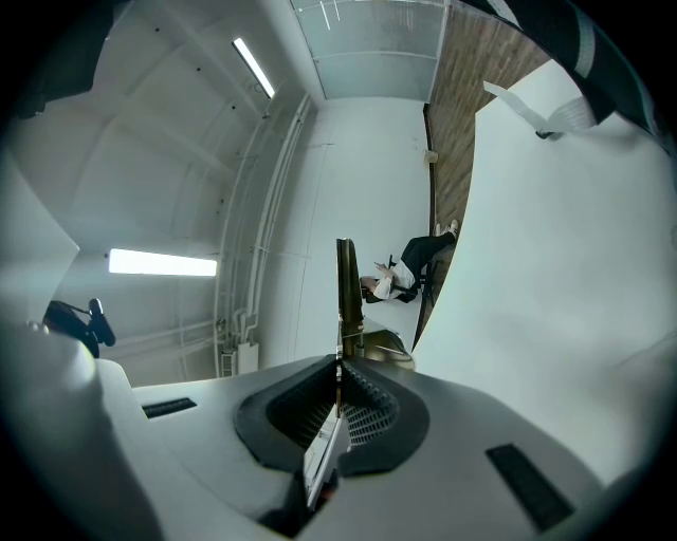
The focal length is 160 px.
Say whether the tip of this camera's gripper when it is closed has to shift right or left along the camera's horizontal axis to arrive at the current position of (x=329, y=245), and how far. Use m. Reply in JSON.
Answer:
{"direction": "left", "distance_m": 0.149}

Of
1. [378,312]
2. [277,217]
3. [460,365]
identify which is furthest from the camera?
[277,217]

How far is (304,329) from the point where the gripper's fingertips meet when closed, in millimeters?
2746

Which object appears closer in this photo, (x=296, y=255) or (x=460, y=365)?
(x=460, y=365)

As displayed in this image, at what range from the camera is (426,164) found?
2.354 metres

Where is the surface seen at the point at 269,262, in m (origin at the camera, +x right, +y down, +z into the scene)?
(-1.301, -0.223, 2.840)

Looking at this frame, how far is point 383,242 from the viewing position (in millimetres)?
2466

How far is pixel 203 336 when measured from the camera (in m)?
2.040

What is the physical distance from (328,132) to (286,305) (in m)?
3.717

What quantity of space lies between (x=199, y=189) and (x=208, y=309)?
1987 millimetres

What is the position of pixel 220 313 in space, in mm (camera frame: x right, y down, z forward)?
(-1982, 652, 2282)

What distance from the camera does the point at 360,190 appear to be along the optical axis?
259.6cm

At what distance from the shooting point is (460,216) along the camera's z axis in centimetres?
152.7

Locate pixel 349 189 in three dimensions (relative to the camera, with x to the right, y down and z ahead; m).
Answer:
(0.192, -1.510, 2.634)

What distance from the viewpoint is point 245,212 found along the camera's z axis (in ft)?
8.442

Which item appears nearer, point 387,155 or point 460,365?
point 460,365

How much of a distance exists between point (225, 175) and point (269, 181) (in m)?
0.840

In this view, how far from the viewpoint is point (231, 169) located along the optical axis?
238.8 cm

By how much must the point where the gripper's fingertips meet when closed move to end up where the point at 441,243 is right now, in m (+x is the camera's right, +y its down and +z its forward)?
(1.229, -0.421, 1.582)

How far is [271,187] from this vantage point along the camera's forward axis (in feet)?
7.795

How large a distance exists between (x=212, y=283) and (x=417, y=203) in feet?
12.200

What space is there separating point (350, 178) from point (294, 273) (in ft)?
6.569

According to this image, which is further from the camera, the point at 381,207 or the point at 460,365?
the point at 381,207

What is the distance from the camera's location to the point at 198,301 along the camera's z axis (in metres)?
2.039

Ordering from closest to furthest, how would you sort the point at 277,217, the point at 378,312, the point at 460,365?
the point at 460,365 → the point at 378,312 → the point at 277,217

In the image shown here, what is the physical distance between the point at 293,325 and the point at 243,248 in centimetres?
165.0

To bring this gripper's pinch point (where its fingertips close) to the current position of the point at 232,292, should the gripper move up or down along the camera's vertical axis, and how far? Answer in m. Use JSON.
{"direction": "down", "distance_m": 0.244}
